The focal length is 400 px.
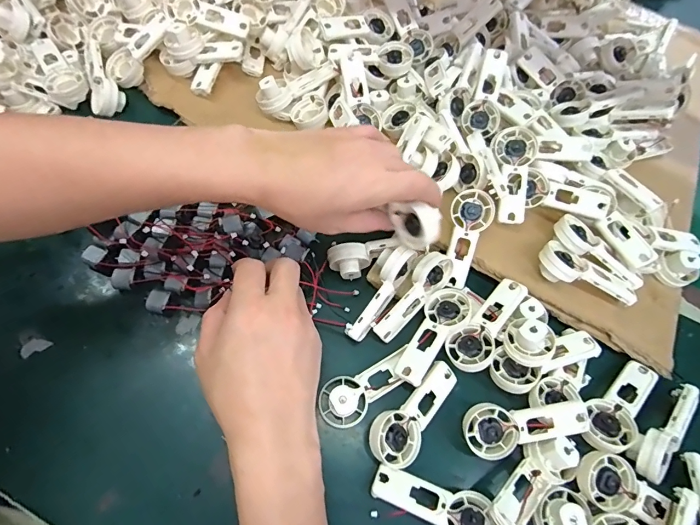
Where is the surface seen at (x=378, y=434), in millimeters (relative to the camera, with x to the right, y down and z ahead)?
(21, 129, 299)

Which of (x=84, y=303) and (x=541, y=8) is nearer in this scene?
(x=84, y=303)

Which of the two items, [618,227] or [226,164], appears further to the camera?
[618,227]

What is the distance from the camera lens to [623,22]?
0.531 meters

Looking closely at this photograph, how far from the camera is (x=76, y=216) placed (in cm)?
26.0

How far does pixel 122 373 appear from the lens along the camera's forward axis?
1.099 ft

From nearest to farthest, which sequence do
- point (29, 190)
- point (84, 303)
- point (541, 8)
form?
point (29, 190) < point (84, 303) < point (541, 8)

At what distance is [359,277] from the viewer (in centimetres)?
37.4

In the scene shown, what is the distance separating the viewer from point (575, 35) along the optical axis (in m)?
0.493

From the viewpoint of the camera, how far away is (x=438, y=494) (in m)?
0.294

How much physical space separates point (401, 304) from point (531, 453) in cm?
15.2

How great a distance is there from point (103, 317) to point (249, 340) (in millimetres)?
191

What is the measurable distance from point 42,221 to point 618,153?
53.4cm

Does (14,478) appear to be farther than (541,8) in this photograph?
No

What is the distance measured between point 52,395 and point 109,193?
0.623ft

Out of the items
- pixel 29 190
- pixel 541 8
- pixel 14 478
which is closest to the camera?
pixel 29 190

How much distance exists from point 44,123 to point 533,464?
0.402 metres

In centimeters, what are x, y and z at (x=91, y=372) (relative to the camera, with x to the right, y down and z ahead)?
(-21.6, 9.2, 33.4)

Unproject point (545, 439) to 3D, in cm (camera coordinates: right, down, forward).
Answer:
(15.1, 13.6, 30.7)

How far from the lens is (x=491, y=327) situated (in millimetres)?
343

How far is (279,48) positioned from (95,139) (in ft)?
0.958

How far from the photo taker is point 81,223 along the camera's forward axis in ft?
0.876

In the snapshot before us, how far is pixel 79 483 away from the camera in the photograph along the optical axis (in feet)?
0.978
